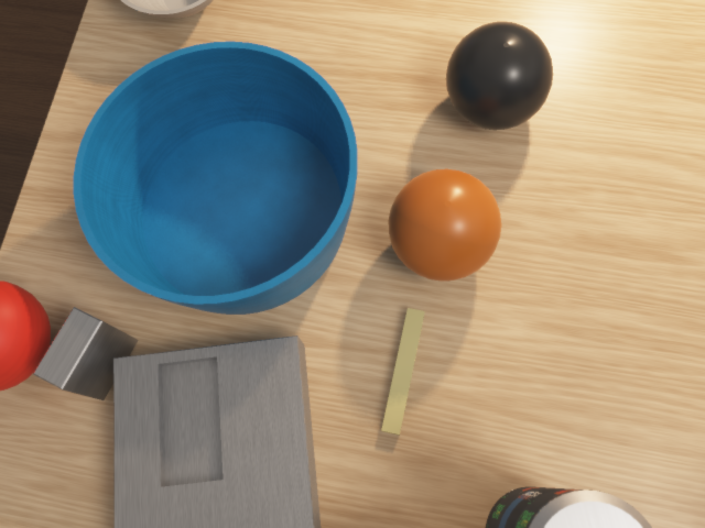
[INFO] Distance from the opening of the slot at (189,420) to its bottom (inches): 0.3 in
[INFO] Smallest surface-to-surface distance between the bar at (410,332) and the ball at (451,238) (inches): 0.8 in
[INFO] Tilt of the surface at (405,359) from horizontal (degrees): 0°
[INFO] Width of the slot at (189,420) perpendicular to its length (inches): 1.4 in
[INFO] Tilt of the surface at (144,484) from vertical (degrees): 90°
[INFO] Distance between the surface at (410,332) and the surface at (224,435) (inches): 4.9 in
